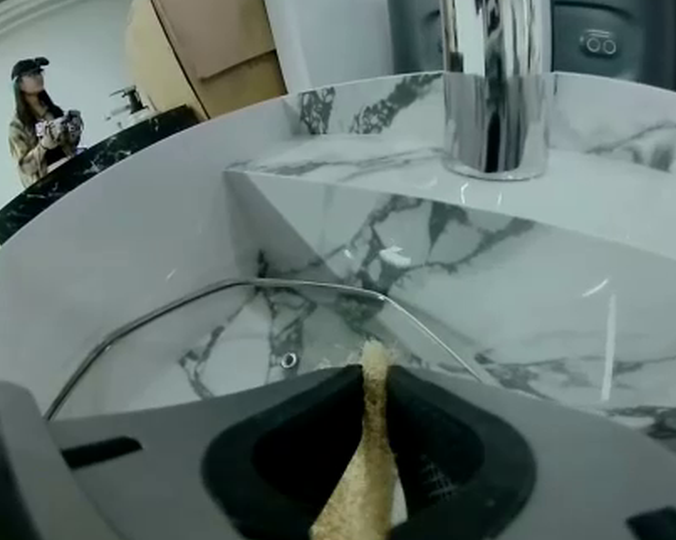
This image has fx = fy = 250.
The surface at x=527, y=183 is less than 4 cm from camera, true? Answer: Nope.
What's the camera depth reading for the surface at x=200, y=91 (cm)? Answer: 43.8 cm.
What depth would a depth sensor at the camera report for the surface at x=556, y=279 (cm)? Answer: 6.8 cm.
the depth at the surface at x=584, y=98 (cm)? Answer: 6.9 cm.
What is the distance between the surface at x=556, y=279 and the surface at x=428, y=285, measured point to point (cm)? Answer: 5.8 cm.
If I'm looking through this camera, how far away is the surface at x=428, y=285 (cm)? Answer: 11.7 cm.
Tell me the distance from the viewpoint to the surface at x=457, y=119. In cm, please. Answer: 8.6 cm.
